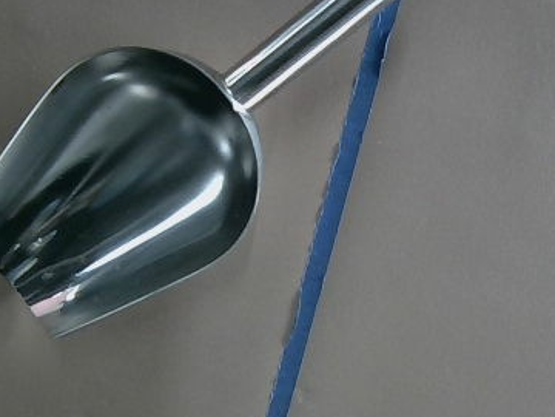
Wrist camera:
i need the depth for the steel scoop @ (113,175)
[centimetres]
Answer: 31.0 centimetres.
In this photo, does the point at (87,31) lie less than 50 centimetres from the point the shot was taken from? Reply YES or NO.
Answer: YES.
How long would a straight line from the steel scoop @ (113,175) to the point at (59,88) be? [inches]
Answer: 1.6 inches.
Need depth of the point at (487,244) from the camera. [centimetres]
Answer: 33.1 centimetres.
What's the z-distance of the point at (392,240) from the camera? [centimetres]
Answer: 33.3 centimetres.
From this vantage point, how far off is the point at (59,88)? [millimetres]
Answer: 296 millimetres.
